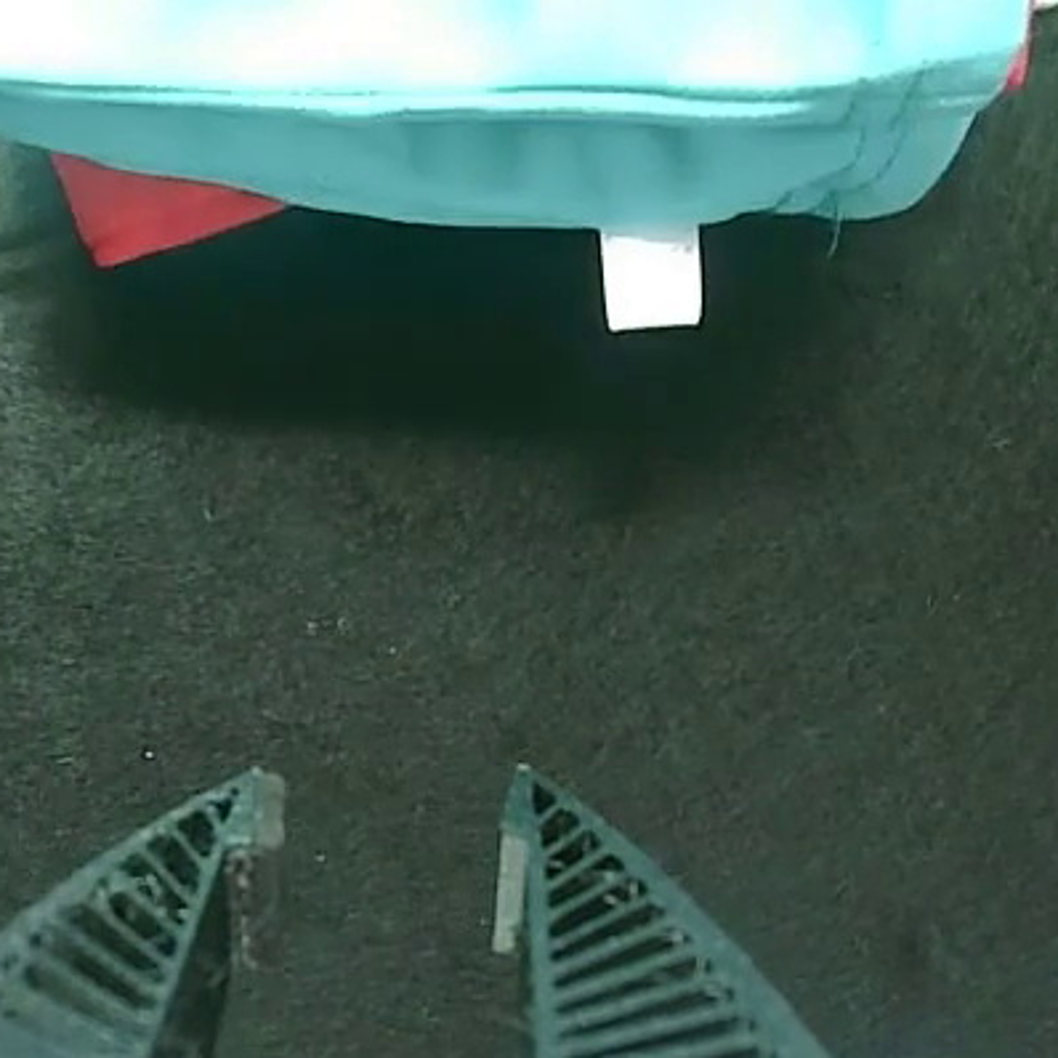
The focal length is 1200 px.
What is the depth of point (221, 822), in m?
0.13
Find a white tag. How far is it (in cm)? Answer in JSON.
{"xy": [649, 272], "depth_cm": 18.1}
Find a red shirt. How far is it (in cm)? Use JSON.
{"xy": [144, 200], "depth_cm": 17.8}
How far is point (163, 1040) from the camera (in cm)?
9.9
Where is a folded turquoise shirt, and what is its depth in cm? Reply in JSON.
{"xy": [434, 67], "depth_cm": 15.7}
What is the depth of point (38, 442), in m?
0.22
